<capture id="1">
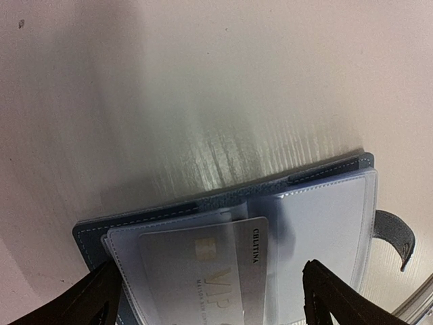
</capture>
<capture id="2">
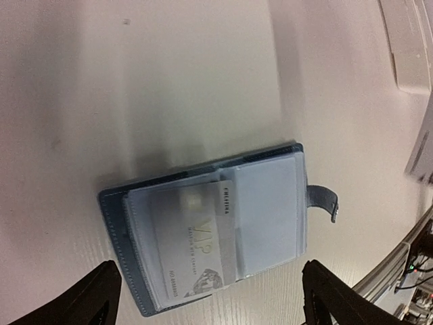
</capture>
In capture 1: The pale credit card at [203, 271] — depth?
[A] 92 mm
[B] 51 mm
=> A
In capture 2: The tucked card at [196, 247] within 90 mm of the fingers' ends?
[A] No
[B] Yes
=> B
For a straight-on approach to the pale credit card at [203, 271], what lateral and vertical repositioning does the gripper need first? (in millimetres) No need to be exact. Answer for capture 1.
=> 3 mm left; 4 mm up
